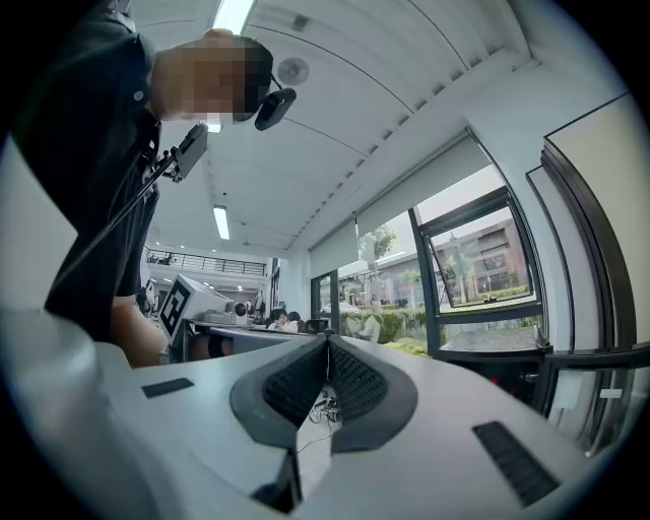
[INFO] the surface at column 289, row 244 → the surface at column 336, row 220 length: 1.94 m
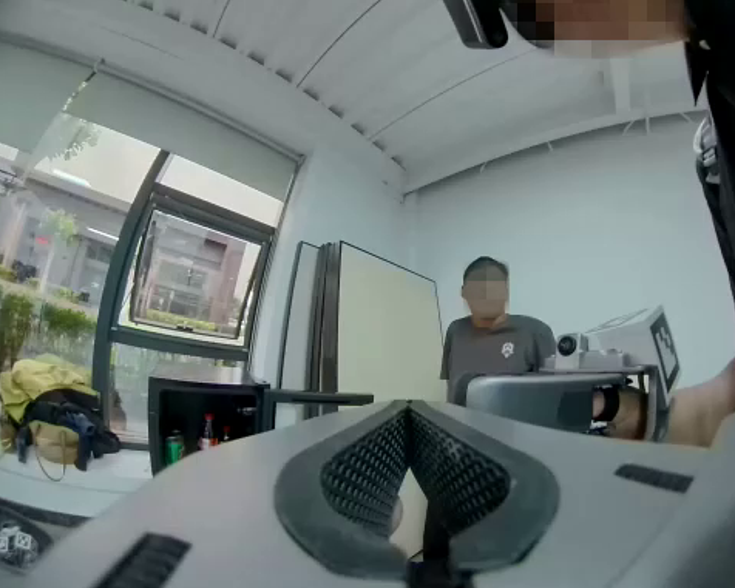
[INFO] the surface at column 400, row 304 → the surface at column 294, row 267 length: 0.69 m
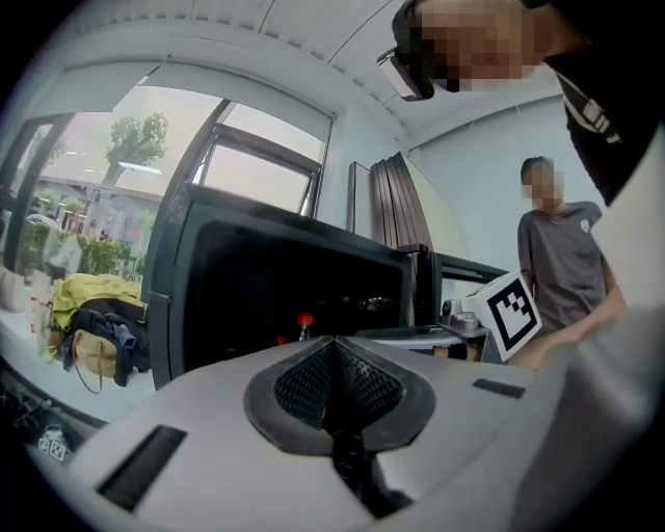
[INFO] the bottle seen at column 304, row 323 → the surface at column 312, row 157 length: 1.34 m
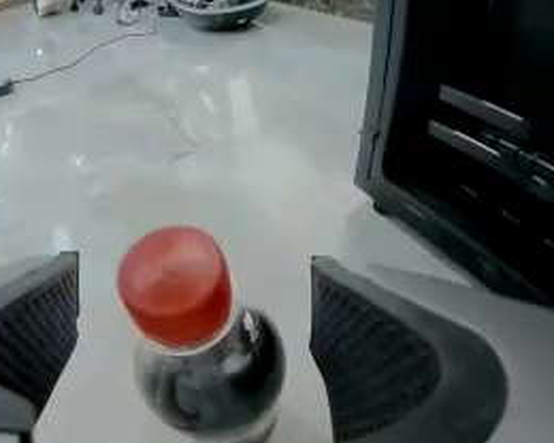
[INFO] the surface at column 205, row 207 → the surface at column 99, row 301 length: 0.17 m
